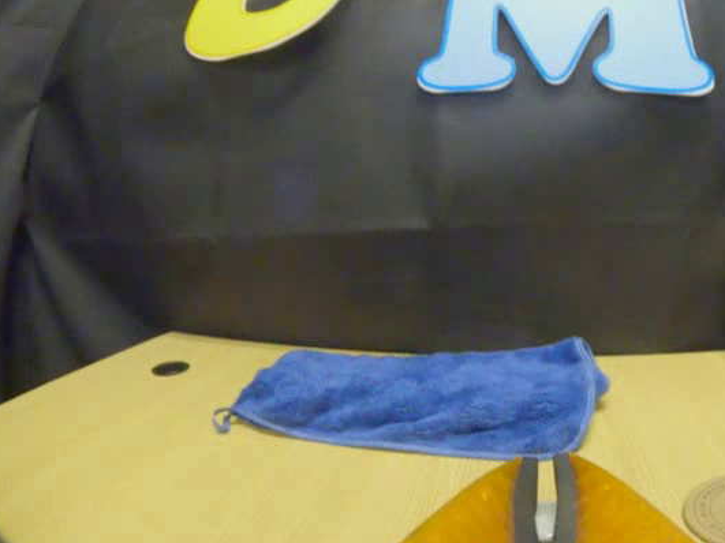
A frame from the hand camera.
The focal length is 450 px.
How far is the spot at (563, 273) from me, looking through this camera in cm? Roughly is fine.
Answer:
~52 centimetres
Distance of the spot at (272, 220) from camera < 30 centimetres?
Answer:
no
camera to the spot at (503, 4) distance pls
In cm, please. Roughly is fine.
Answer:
~48 centimetres
